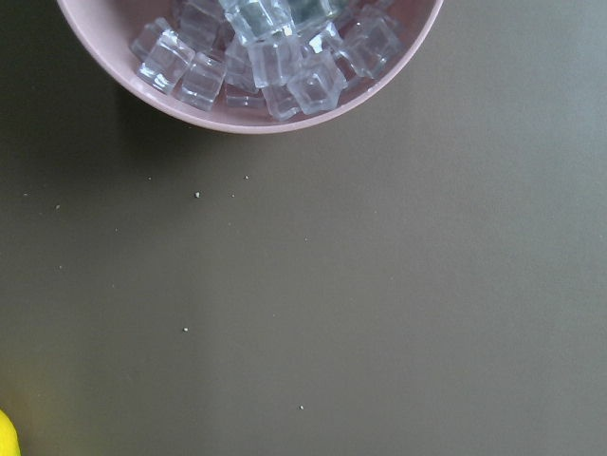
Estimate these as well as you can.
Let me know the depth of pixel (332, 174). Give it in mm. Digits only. 320
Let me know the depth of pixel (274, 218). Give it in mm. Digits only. 322
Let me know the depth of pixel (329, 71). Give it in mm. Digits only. 229
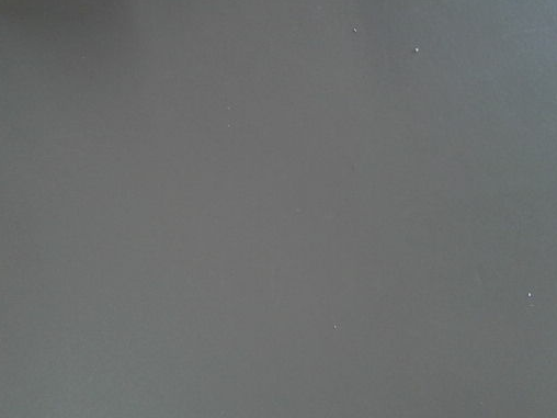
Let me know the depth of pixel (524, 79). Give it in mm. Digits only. 334
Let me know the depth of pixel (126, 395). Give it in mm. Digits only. 347
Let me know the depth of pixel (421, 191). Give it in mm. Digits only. 339
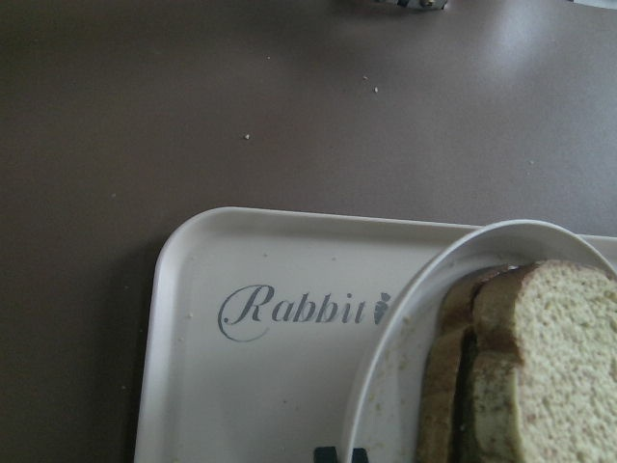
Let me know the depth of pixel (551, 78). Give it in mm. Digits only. 319
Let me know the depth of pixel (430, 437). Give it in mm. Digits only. 167
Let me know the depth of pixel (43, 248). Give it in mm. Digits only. 207
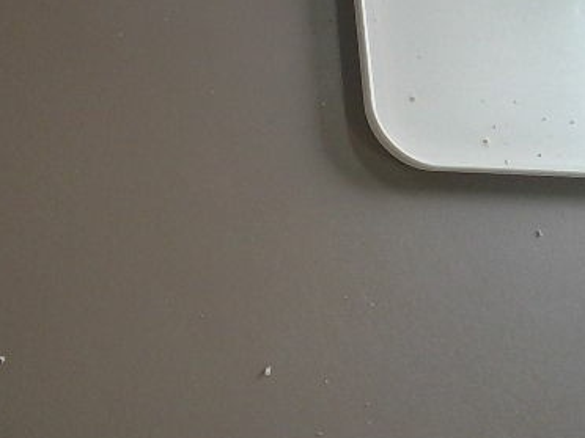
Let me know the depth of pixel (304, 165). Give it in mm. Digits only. 359
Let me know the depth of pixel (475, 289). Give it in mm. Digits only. 375
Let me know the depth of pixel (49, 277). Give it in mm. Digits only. 304
